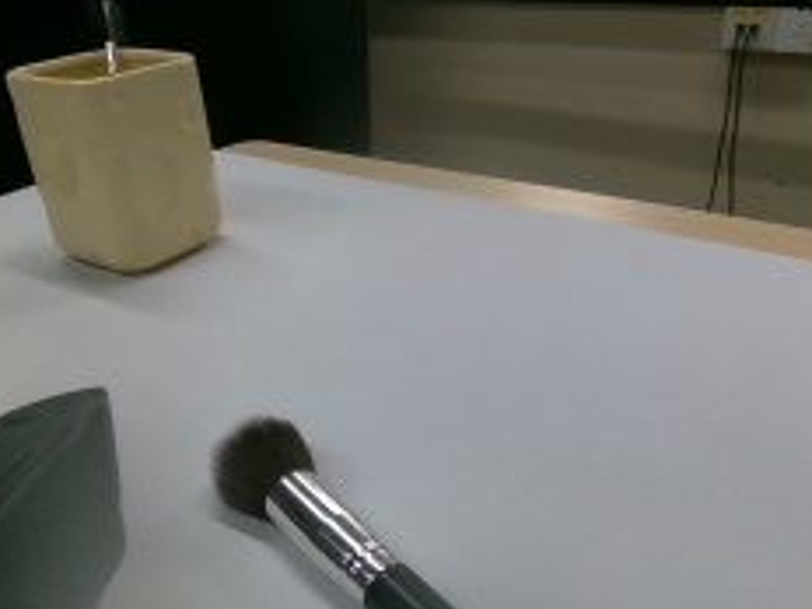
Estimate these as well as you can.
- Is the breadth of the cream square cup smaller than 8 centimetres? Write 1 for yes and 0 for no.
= 0
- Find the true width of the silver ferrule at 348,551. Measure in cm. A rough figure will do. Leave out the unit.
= 2
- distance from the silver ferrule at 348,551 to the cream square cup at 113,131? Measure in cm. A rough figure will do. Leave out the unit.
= 28
